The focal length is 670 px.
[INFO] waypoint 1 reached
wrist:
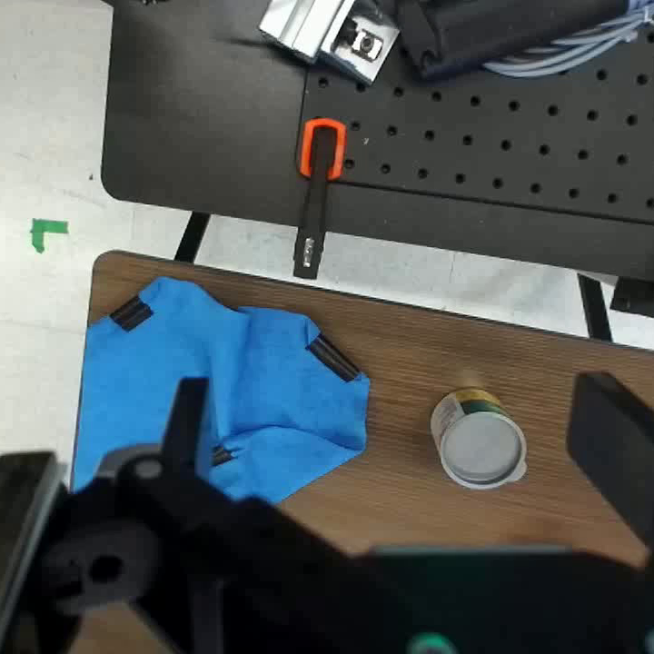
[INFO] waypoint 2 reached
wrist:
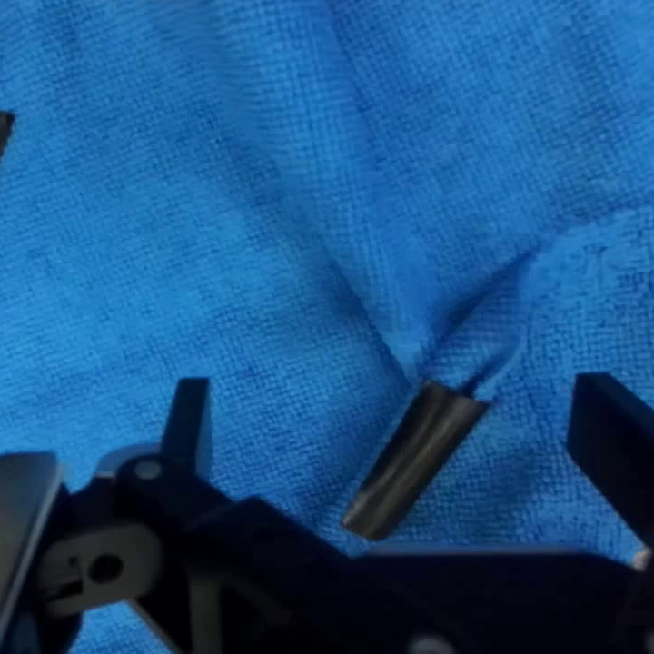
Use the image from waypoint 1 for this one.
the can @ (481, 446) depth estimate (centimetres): 50.1
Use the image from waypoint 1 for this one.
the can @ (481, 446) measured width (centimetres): 6.3
